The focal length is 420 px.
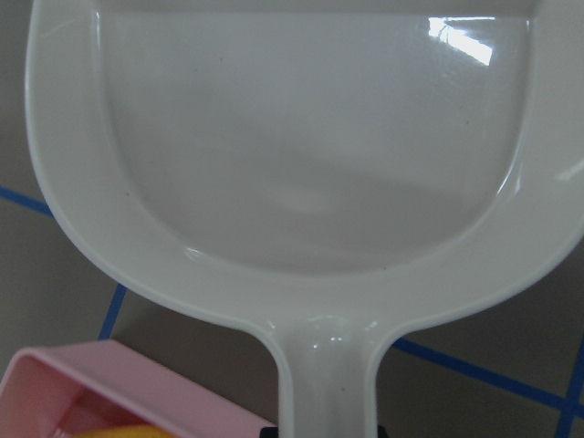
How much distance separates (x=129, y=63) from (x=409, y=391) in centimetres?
28.4

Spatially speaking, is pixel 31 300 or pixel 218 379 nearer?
pixel 218 379

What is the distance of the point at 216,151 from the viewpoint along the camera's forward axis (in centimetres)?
19.3

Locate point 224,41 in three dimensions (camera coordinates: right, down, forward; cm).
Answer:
(-3.2, -8.3, 19.6)

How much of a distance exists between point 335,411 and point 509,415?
0.248 m

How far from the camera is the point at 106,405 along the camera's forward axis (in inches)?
13.18

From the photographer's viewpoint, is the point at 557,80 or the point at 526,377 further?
the point at 526,377

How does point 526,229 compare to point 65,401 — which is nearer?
point 526,229

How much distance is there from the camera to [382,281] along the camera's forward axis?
0.167m

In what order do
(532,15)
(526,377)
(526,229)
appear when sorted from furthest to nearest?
1. (526,377)
2. (532,15)
3. (526,229)

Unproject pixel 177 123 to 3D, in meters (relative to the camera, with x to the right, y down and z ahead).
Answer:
(-0.053, -0.045, 0.195)

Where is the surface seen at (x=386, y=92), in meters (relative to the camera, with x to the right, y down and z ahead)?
(0.042, -0.057, 0.189)

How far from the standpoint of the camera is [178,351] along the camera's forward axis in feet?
1.109

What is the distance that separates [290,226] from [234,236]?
25 millimetres

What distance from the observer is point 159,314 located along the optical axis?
34.6 centimetres

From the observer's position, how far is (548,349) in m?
0.313

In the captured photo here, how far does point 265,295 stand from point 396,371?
202mm

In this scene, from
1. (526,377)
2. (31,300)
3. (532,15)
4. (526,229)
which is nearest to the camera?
(526,229)

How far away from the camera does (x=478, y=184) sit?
181mm

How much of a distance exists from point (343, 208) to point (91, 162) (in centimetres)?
10.7

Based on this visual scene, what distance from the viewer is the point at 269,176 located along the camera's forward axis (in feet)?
0.623

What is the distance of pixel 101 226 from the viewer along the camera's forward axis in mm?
160

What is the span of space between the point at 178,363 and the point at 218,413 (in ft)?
0.191
